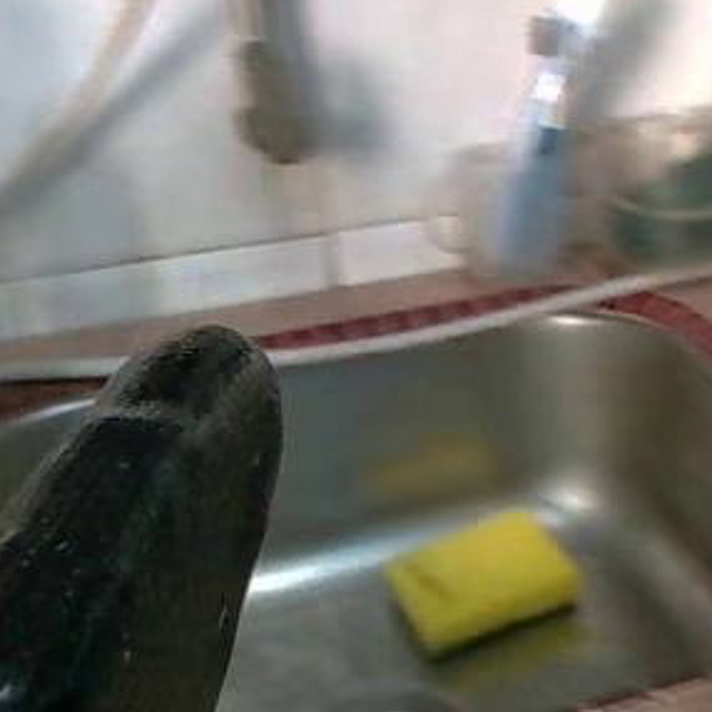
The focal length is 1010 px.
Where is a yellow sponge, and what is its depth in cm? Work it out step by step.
Pixel: (481, 576)
Opposite edges: (399, 616), (563, 550)
Size in the image = √((563 − 399)² + (616 − 550)²) = 177 px
Real size ≈ 9.9 cm
Depth = focal length × real size / size in the image = 1010 × 9.9 / 177 = 56.5 cm
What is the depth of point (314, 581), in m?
0.583
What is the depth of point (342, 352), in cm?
55.6
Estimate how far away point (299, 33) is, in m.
0.585
